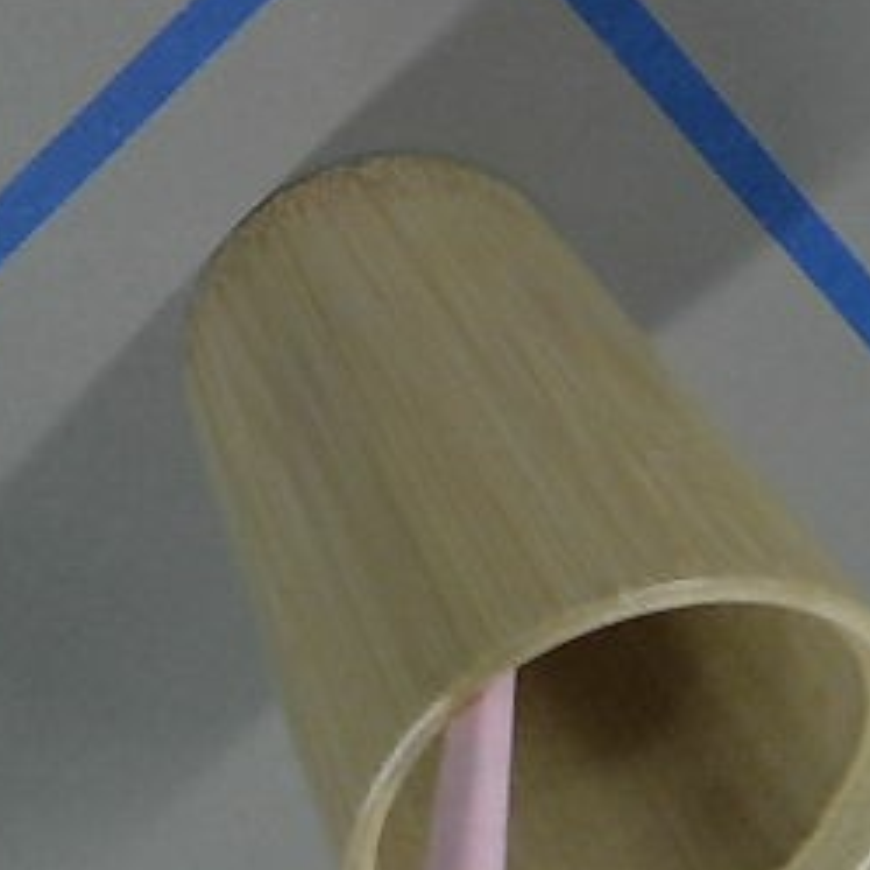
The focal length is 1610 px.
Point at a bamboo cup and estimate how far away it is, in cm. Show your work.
Pixel: (473, 487)
Edges: (274, 663), (772, 501)
Apparent span = sqrt((772 - 274)^2 + (663 - 501)^2) = 524 px
True span: about 7.1 cm
Distance = focal length * true span / apparent span = 1610 * 7.1 / 524 = 21.8 cm
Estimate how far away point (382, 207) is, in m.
0.280
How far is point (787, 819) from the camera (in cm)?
23.3
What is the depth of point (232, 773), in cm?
36.0
